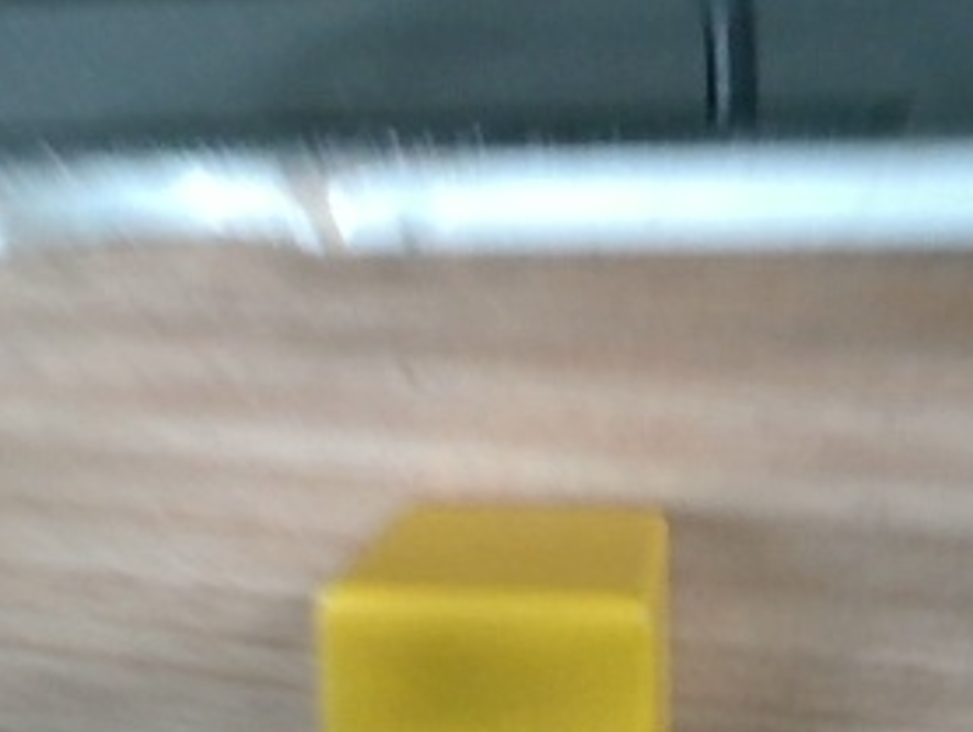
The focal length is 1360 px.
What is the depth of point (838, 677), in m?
0.254
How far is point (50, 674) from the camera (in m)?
0.289
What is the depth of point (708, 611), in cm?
25.7
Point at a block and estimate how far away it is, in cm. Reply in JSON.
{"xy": [495, 705], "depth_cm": 18.9}
